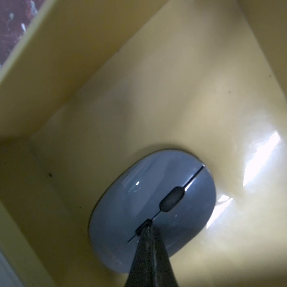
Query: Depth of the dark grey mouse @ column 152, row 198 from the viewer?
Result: 112 mm
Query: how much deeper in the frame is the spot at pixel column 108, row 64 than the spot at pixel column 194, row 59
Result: 21 mm
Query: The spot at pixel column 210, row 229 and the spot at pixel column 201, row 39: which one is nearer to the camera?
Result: The spot at pixel column 201, row 39
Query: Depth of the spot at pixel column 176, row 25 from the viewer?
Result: 98 mm
